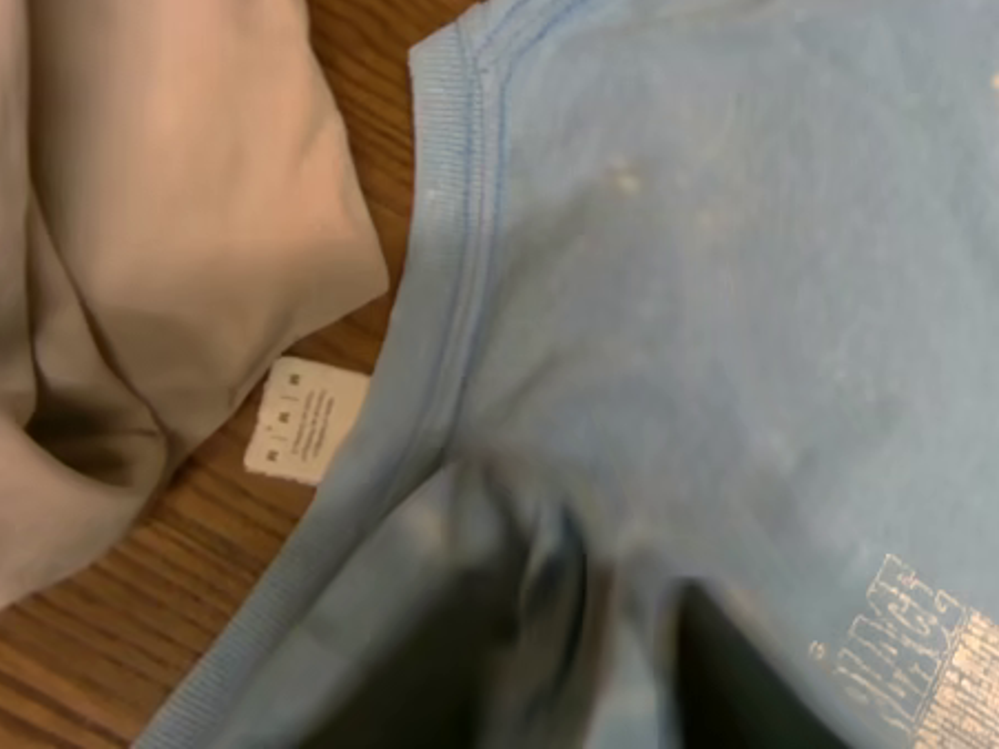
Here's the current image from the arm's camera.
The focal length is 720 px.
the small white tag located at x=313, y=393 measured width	2.0cm
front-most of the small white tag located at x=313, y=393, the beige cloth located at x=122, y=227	The beige cloth
